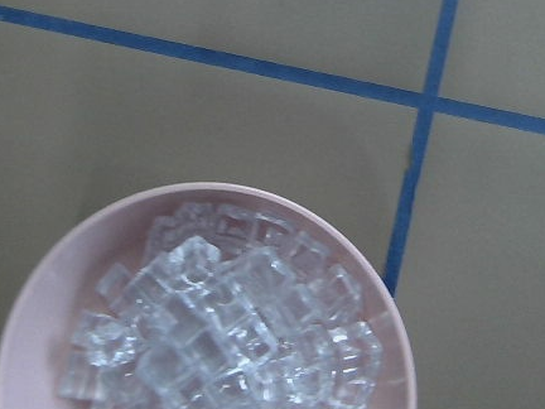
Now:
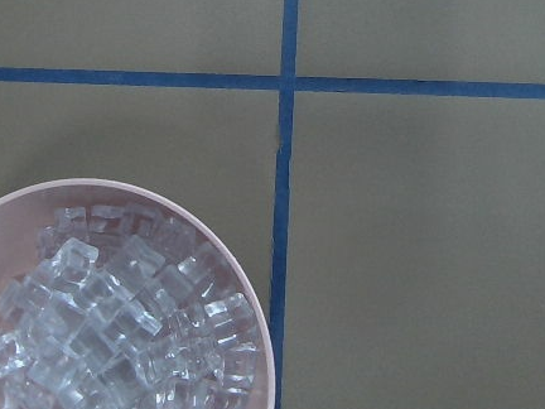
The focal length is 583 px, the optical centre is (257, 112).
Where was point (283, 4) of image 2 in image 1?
[437, 17]
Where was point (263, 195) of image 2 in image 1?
[383, 215]
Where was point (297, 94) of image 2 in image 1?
[436, 115]
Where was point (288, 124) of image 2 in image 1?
[421, 146]
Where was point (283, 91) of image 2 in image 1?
[422, 110]
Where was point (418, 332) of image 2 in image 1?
[520, 383]
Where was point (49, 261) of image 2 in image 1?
[167, 255]
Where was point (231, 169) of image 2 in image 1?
[353, 183]
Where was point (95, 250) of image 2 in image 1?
[217, 251]
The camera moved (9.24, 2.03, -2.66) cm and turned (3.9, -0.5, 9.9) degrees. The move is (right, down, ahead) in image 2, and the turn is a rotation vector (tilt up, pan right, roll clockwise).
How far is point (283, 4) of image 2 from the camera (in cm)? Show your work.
Match in image 1: (437, 17)
Lens distortion: small
Without the rotation = (437, 17) rotated by (-3.9, 0.5, -9.9) degrees = (425, 27)
Shift in x = 425 - 283 = 142 px
Pixels from centre = 425 - 257 = 168 px
Depth = (focal length · move right - pixels from centre · move ahead) / shift = (583 · 9.24 - 168 · (-2.66)) / 142 = (5386.92 - (-446.88)) / 142 = 5833.8 / 142 = 41.1 cm
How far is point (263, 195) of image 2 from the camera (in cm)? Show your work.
Match in image 1: (383, 215)
Lens distortion: small
Without the rotation = (383, 215) rotated by (-3.9, 0.5, -9.9) degrees = (410, 232)
Shift in x = 410 - 263 = 147 px
Pixels from centre = 410 - 257 = 153 px
Depth = (focal length · move right - pixels from centre · move ahead) / shift = (583 · 9.24 - 153 · (-2.66)) / 147 = (5386.92 - (-406.98)) / 147 = 5793.9 / 147 = 39.4 cm
